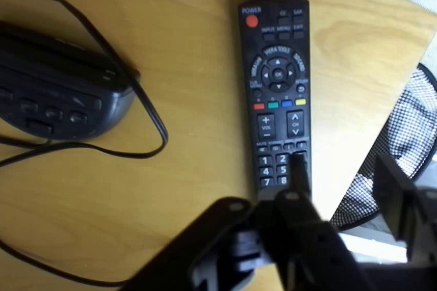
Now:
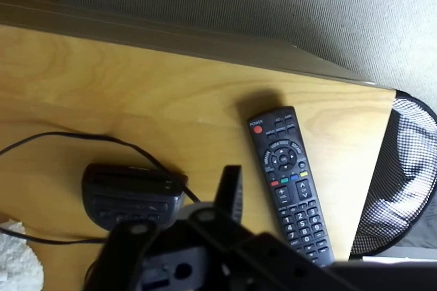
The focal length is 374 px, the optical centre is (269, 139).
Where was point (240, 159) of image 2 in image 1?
[218, 66]
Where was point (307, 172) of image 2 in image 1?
[305, 100]
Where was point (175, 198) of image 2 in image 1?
[114, 94]
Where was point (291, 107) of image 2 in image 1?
[305, 1]
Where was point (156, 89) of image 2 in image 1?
out of view
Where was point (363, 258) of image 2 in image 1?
hidden
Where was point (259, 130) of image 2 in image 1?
[253, 22]
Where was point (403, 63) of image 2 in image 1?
hidden
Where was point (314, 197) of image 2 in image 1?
[306, 137]
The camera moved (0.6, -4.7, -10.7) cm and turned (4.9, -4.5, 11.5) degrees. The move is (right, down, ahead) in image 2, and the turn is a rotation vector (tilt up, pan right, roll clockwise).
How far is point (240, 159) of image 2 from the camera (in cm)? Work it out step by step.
Same point in image 1: (218, 66)
Lens distortion: small
Corrected for the turn = (218, 66) rotated by (-4.9, 4.5, -11.5) degrees = (238, 107)
Parallax in y = 107 - 159 = -52 px
Pixels from centre = 107 - 139 = -32 px
Depth = (focal length * move down - pixels from centre * move ahead) / parallax = (374 * (-4.7) - (-32) * (-10.7)) / (-52) = (-1757.8 - 342.4) / (-52) = -2100.2 / (-52) = 40.4 cm
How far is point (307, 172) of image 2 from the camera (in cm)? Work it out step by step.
Same point in image 1: (305, 100)
Lens distortion: small
Corrected for the turn = (305, 100) rotated by (-4.9, 4.5, -11.5) degrees = (329, 122)
Parallax in y = 122 - 172 = -50 px
Pixels from centre = 122 - 139 = -17 px
Depth = (focal length * move down - pixels from centre * move ahead) / parallax = (374 * (-4.7) - (-17) * (-10.7)) / (-50) = (-1757.8 - 181.9) / (-50) = -1939.7 / (-50) = 38.8 cm
